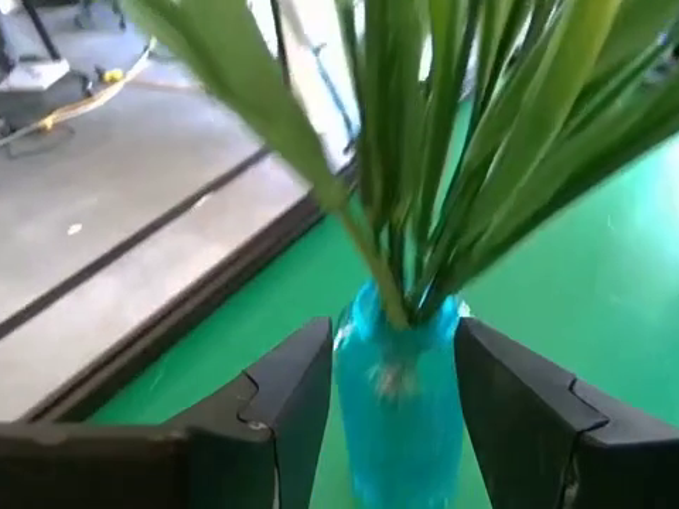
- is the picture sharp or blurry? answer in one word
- blurry
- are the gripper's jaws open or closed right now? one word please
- open
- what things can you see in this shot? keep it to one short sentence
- there's a blue vase holding long green leaves, a green surface, two dark gripper jaws, and a grey floor with some cables.
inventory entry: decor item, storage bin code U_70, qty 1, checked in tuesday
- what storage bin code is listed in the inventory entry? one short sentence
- the storage bin code is U_70.
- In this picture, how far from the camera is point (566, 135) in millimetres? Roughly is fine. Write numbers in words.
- ninety-one millimetres
